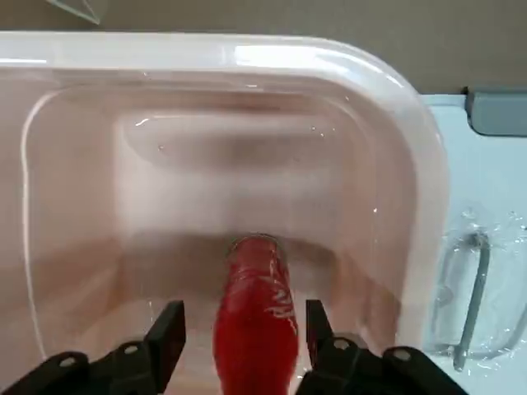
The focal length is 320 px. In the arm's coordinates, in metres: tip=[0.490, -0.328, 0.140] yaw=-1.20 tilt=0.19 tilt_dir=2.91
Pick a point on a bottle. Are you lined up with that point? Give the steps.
Bottle: at (254, 320)
Spot straight below the gripper: (247, 310)
Gap right in the picture ≈ 0.008 m
Gap up in the picture ≈ 0.017 m, ignoring height (the point only appears below the landing spot because of the viewpoint)
Picture right, in the arm's axes = (cos(yaw), sin(yaw)) = (cos(-1.20), sin(-1.20)) = (0.362, -0.932)
Picture up, in the arm's axes = (-sin(yaw), cos(yaw)) = (0.932, 0.362)
Move = gap right × picture right + gap up × picture up = 0.008 × (0.362, -0.932) + 0.017 × (0.932, 0.362) = (0.019, -0.001) m
New position = tip + move = (0.490, -0.328) + (0.019, -0.001) = (0.509, -0.329) m
Length of the move = √(0.019² + (-0.001)²) = 0.019 m
Lined up (within 0.02 m)? 0.019 < 0.02, so yes
